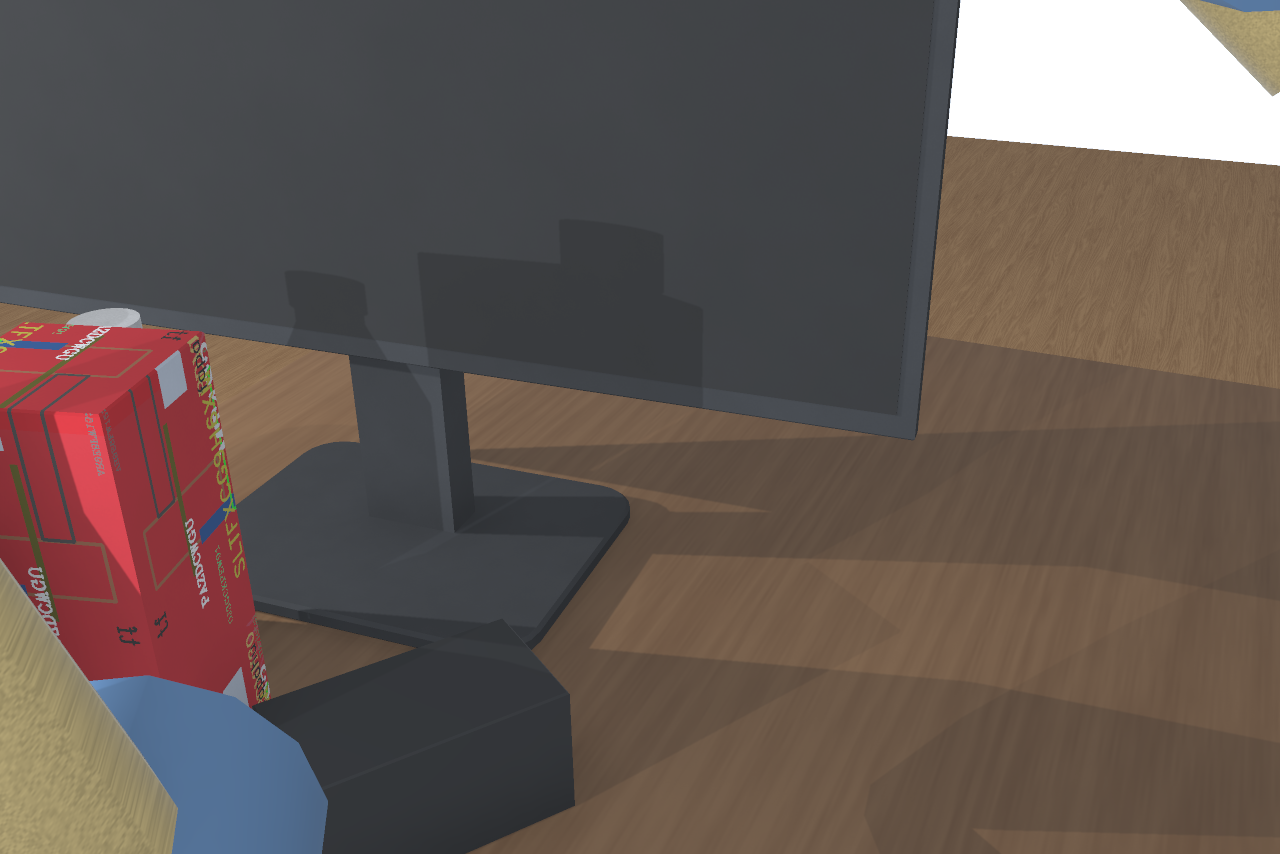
Q: Need the farther of the monitor near column 486, row 242 and the box near column 435, row 745 from the camera.
A: monitor
Q: From where the camera stands, is the spot at column 349, row 637 or the spot at column 822, row 125 closer?
A: spot at column 822, row 125
Q: how far away is the spot at column 83, row 371 from the camera in this shot
Use cm. Round it. Just the number.
A: 42
